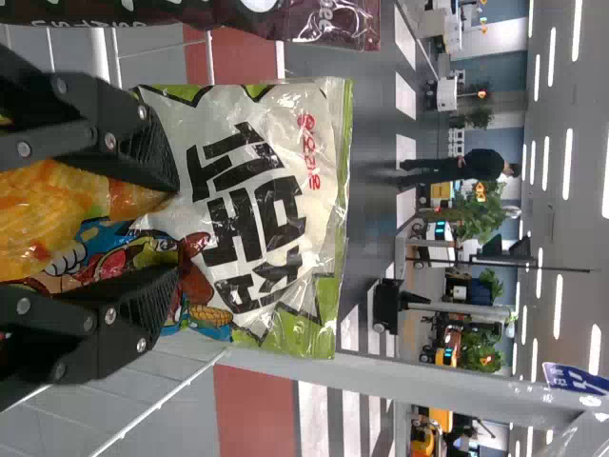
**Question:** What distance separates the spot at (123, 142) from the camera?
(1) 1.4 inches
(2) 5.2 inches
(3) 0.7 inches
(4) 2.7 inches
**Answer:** (2) 5.2 inches

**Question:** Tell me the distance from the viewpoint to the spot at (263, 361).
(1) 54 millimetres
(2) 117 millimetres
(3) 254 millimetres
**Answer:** (3) 254 millimetres

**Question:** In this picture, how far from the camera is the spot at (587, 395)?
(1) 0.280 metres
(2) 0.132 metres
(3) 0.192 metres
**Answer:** (3) 0.192 metres

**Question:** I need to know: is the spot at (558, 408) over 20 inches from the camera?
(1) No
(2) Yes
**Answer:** (1) No

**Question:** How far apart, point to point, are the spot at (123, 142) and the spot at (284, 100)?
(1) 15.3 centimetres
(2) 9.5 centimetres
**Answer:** (2) 9.5 centimetres

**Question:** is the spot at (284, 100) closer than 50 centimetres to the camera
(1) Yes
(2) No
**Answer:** (1) Yes

